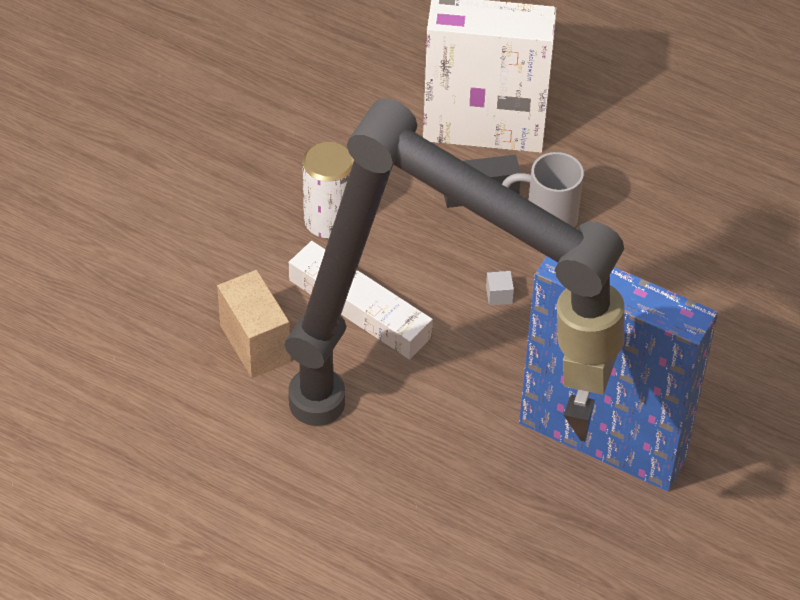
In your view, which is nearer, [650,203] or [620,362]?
[620,362]

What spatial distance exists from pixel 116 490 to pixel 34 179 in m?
0.504

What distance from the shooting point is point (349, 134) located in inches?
117.89

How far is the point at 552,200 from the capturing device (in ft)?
9.306

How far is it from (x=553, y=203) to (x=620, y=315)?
54.7cm

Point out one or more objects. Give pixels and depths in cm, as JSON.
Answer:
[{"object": "can", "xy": [324, 185], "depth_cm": 279.5}]

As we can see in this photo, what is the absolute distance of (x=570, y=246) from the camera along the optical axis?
2.252 meters

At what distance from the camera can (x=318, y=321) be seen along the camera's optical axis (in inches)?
100.44

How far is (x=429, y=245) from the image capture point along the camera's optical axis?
2.880m

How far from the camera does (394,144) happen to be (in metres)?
2.254

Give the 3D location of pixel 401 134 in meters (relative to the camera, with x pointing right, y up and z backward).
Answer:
(0.002, 0.168, -2.262)

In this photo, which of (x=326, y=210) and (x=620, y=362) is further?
(x=326, y=210)

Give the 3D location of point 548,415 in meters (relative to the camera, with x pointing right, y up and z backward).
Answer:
(0.177, -0.138, -2.667)

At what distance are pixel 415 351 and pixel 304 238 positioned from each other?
23.2cm

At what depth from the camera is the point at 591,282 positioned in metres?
2.250

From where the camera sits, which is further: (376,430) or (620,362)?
(376,430)

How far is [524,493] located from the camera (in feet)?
8.700

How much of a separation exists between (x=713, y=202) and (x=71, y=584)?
38.69 inches
